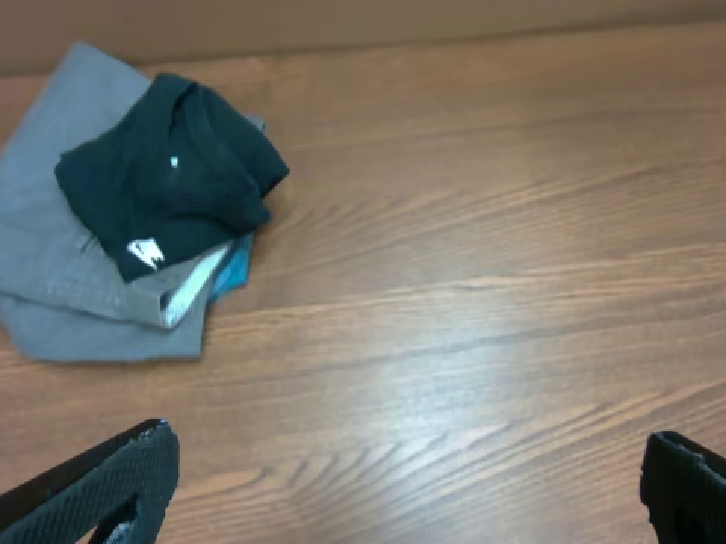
The camera is separated from the surface at [675, 262] by 56.5 cm.
The estimated depth of the surface at [442, 383] from the camera is 51.7 cm.
In this image, the surface at [580, 127] is behind the surface at [649, 321] by roughly 10.9 cm.
The surface at [304, 186] is at a depth of 61.5 cm.
